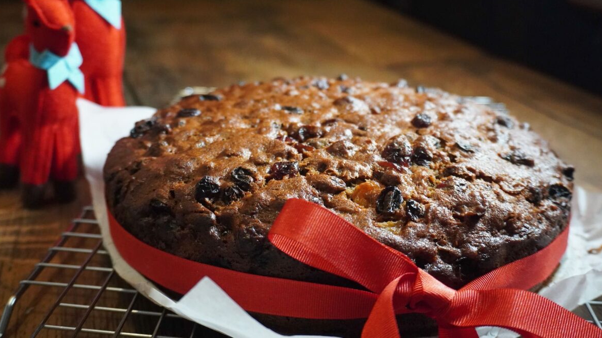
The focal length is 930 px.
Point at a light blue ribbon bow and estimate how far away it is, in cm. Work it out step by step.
Pixel: (60, 66)
Edge pixels: (28, 52), (84, 78)
Span in pixels = sqrt((84 - 28)^2 + (78 - 52)^2) = 62 px
Real span ≈ 3.4 cm
Distance = focal length * real span / span in pixels = 930 * 3.4 / 62 = 51.0 cm
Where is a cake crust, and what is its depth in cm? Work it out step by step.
Pixel: (344, 169)
Edge pixels: (107, 165), (570, 185)
Span in pixels = sqrt((570 - 107)^2 + (185 - 165)^2) = 463 px
Real span ≈ 21.9 cm
Distance = focal length * real span / span in pixels = 930 * 21.9 / 463 = 44.0 cm
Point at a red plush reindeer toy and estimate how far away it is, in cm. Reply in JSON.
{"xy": [41, 99], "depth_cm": 51.7}
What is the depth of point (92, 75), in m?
0.55
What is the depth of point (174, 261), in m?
0.42
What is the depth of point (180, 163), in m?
0.45
